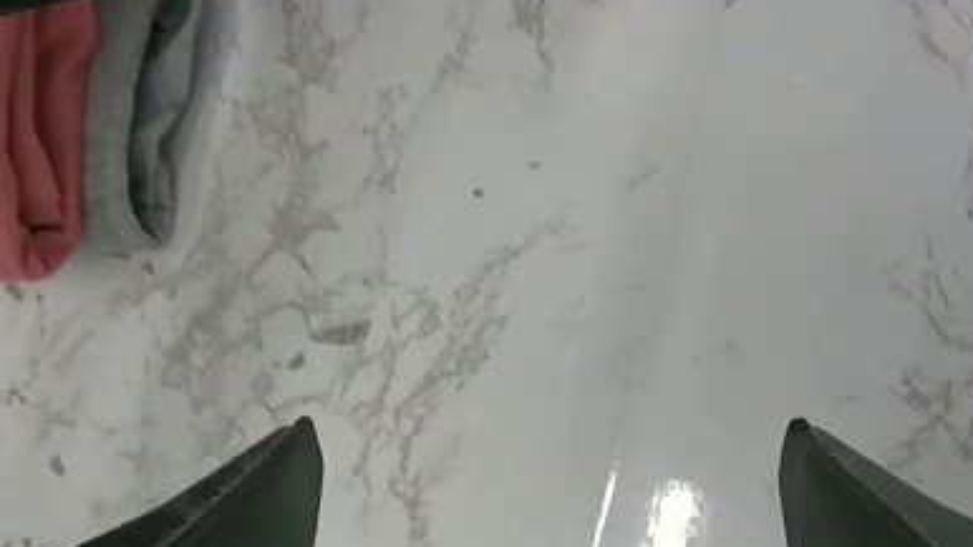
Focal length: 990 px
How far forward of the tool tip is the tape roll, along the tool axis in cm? not found
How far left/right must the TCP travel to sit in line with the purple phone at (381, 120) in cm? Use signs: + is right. no purple phone in view
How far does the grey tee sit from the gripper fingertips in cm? 31.9
